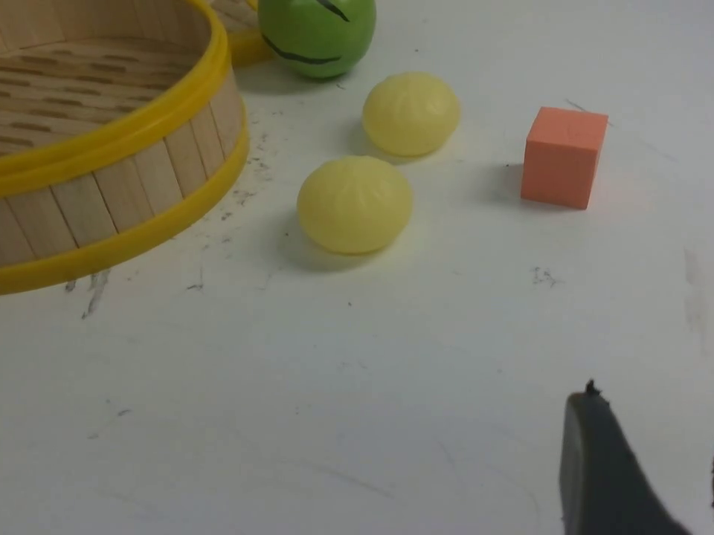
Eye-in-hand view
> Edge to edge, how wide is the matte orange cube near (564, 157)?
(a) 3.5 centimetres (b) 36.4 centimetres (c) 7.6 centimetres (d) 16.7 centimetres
(a) 3.5 centimetres
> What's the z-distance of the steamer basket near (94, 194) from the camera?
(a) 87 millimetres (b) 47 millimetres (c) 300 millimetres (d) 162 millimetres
(c) 300 millimetres
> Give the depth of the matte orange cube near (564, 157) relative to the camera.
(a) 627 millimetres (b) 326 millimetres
(b) 326 millimetres
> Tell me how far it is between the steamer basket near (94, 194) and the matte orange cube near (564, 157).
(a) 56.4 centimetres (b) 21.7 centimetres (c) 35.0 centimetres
(b) 21.7 centimetres
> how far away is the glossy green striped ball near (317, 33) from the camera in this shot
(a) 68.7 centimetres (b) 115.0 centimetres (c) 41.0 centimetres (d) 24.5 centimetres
(c) 41.0 centimetres
